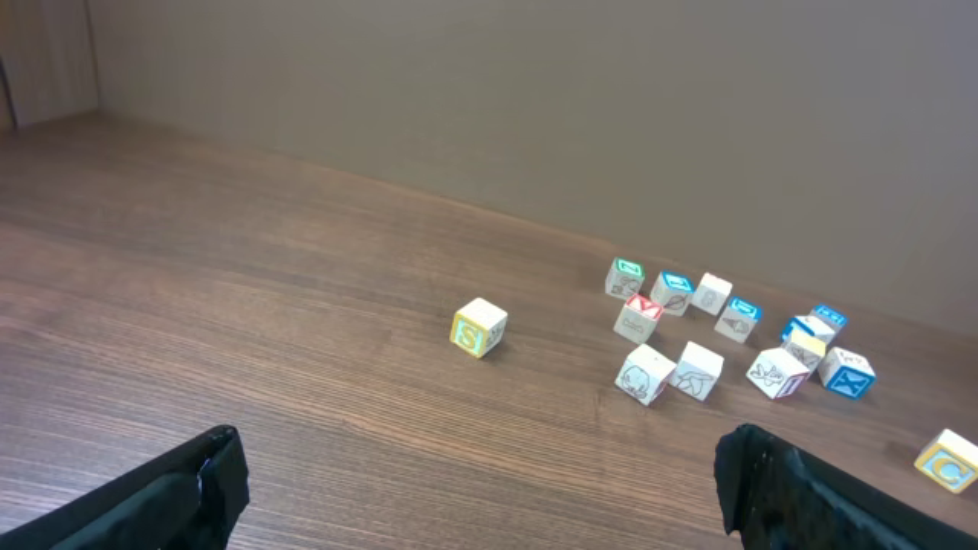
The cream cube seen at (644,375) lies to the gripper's right.
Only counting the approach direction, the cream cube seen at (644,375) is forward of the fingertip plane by 0.229 metres.
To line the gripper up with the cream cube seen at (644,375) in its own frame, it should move 0.114 metres right and 0.157 metres down.
